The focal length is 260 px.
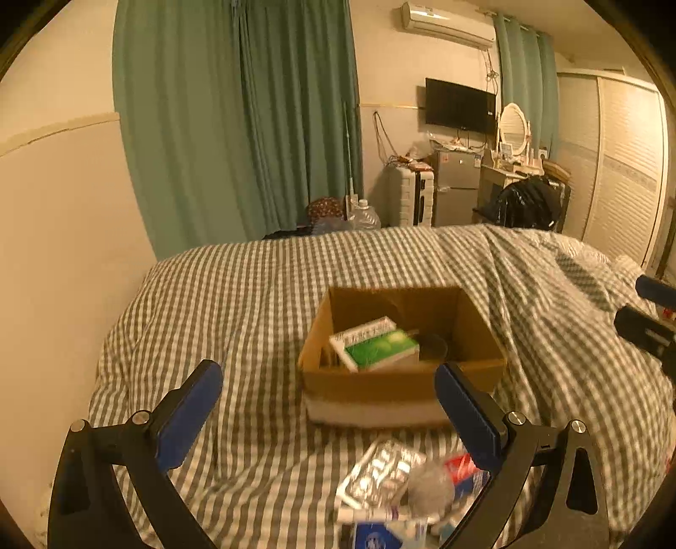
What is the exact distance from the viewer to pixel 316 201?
218.8cm

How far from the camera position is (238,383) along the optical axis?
0.358 metres

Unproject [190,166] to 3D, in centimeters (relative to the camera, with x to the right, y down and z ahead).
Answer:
(-60.9, -54.2, 94.0)

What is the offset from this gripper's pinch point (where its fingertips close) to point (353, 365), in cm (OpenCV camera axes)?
(2.7, 4.8, 14.1)

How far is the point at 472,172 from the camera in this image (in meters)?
1.624

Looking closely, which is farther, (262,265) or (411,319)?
(262,265)

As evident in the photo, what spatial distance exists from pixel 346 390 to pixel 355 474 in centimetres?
10.7

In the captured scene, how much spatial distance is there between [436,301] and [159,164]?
3.250 ft

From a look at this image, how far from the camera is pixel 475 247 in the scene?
557 mm

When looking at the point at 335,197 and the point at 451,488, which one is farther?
the point at 335,197

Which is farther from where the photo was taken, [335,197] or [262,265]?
[335,197]

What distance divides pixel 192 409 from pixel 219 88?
175.2cm

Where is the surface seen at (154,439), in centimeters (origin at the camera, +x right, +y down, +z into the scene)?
(-5.1, 4.4, 5.4)

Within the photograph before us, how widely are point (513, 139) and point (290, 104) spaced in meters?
2.006

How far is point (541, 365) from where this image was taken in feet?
0.868

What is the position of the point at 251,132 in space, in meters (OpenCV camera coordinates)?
(-0.619, -1.258, 1.748)

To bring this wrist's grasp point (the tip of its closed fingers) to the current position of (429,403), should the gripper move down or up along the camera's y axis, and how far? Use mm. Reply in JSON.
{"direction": "down", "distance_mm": 80}

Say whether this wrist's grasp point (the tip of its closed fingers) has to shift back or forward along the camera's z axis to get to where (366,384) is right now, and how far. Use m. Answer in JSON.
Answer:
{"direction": "forward", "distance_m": 0.097}

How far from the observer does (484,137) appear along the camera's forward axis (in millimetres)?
1723

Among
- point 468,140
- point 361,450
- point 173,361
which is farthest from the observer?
point 468,140

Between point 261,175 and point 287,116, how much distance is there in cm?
55.8

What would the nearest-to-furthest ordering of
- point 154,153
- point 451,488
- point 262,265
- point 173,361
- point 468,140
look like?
point 451,488, point 173,361, point 262,265, point 154,153, point 468,140

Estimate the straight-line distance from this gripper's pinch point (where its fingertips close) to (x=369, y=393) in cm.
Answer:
12.6

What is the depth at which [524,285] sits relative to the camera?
0.417 m

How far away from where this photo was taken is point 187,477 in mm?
217

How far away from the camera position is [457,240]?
60.2 cm

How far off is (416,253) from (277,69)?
6.646 ft
